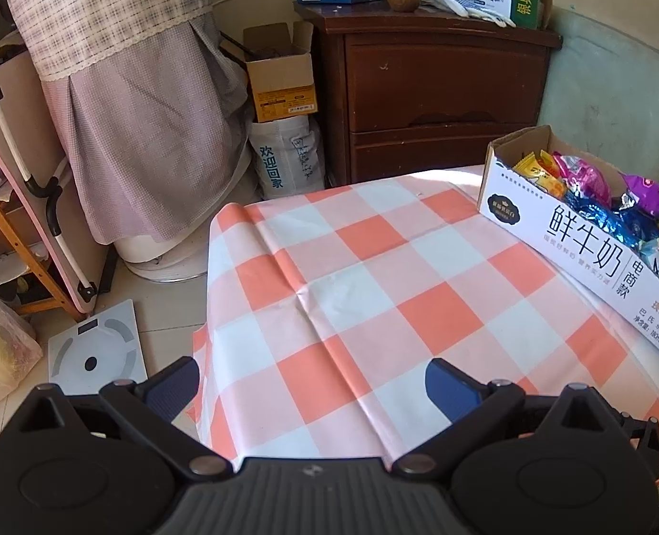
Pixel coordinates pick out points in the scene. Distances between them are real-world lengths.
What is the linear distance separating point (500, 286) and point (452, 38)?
46.0cm

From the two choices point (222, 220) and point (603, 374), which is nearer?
point (603, 374)

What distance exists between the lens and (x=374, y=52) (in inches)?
19.90

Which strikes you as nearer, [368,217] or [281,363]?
[281,363]

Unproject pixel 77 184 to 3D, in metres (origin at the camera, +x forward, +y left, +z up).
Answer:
(0.527, 0.464, 0.160)

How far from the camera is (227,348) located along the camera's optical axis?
0.934 ft

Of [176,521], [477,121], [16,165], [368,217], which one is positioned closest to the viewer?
[176,521]

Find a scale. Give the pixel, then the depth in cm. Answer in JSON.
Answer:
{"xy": [97, 343], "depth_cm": 63.5}

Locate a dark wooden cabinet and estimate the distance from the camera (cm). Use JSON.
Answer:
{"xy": [435, 100], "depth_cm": 59.1}

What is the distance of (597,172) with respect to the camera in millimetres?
279

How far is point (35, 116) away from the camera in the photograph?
0.45m

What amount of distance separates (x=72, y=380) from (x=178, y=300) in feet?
0.99

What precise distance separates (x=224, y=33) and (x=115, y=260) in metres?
0.67

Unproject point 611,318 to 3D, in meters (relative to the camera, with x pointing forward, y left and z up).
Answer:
(0.266, -0.279, -0.047)

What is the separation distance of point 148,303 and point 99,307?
0.470ft

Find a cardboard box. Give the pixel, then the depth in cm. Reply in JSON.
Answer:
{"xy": [278, 76], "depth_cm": 61.6}

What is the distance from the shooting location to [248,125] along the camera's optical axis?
700 millimetres

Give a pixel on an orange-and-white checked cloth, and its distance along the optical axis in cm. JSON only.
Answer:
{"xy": [364, 301], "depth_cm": 30.4}

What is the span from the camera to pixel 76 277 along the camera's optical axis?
63.5 centimetres

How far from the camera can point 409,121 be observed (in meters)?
0.62

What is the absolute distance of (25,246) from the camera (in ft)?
1.68

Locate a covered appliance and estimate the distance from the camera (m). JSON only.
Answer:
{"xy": [126, 124], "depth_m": 0.494}

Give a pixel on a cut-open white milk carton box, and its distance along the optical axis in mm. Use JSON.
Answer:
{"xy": [570, 247], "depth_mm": 291}
